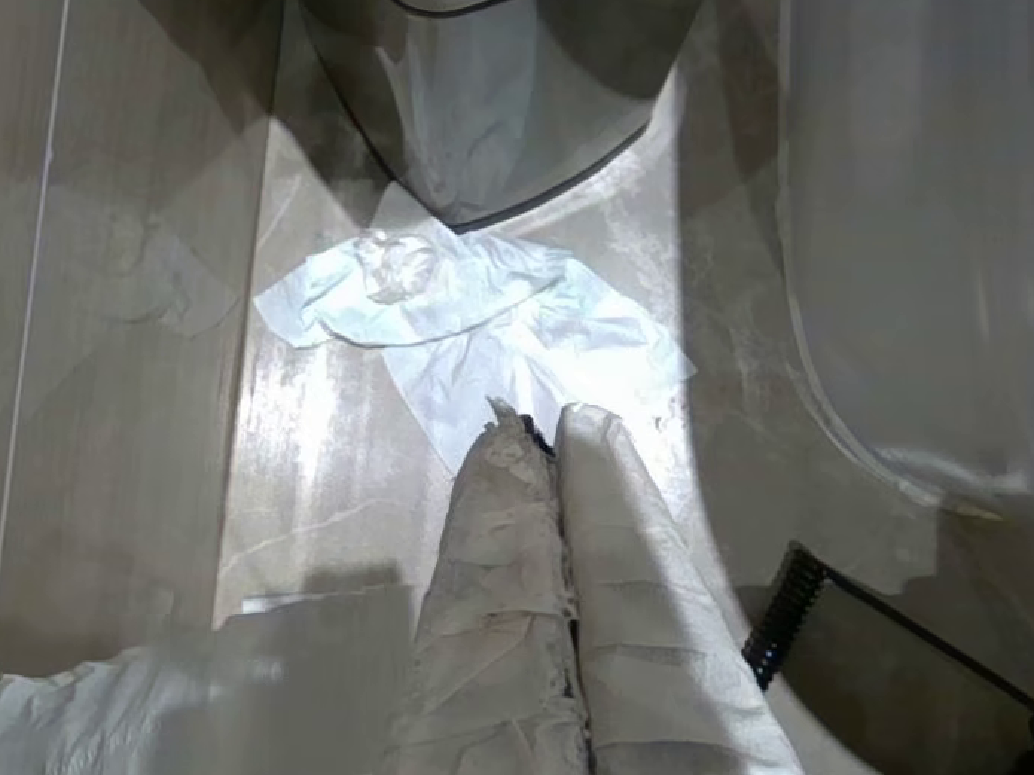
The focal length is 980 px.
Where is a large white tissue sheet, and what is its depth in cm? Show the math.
Position in the image: (491, 317)
Edge pixels: (414, 414), (543, 245)
Apparent size = √((543 − 414)² + (414 − 245)²) = 213 px
Actual size ≈ 13.6 cm
Distance = focal length × actual size / apparent size = 980 × 13.6 / 213 = 62.6 cm
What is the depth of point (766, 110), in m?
0.643
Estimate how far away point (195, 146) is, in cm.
50.6
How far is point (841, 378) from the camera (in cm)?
61.2
